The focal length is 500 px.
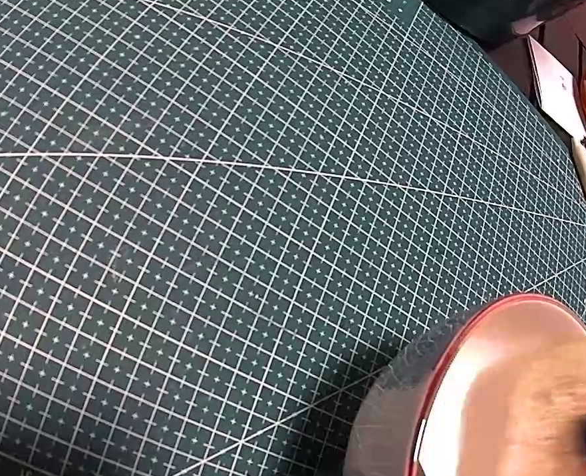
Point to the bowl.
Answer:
(457, 389)

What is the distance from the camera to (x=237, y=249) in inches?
6.11

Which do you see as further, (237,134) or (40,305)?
(237,134)

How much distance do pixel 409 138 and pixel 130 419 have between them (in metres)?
0.16

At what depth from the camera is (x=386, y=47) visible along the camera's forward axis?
0.722 feet

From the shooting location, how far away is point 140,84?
15.1cm

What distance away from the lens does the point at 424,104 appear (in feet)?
0.74

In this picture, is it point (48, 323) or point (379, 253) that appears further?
point (379, 253)

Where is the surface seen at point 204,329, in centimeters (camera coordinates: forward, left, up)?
(14.3, 2.6, -2.6)

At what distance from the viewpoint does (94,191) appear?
135mm

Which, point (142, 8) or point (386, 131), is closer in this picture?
point (142, 8)

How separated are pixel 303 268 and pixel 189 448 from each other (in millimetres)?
69

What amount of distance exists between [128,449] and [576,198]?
302mm

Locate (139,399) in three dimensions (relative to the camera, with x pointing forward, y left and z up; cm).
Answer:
(12.7, 4.3, -4.2)

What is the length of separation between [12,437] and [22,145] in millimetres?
79

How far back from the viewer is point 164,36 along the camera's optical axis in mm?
160

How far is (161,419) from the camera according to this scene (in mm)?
128

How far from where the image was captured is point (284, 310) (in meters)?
0.16
